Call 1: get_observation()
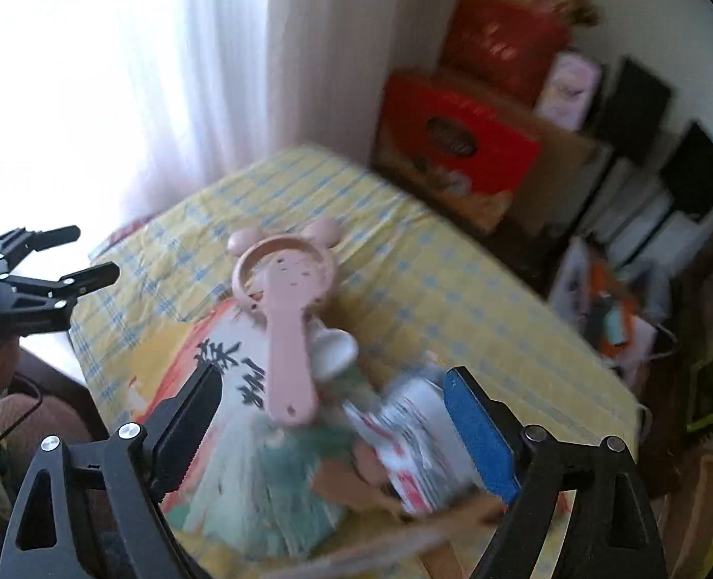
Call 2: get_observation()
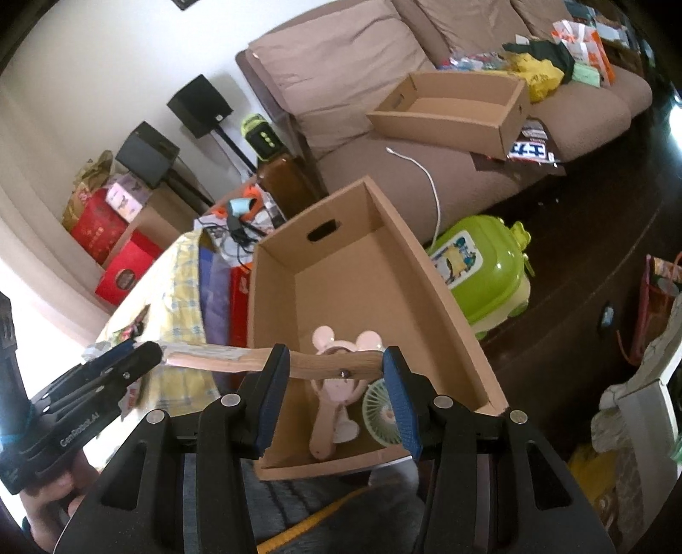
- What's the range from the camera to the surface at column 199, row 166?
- roughly 101.8 cm
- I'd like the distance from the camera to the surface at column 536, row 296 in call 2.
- roughly 60.1 cm
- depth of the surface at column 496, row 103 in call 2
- roughly 45.2 cm
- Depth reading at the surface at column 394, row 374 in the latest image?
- roughly 9.4 cm
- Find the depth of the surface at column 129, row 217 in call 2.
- roughly 73.0 cm
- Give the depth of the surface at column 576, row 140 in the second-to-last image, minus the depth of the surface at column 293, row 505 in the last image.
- 24.4 cm
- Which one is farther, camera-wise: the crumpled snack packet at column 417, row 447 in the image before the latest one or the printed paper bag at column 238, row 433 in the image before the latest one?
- the printed paper bag
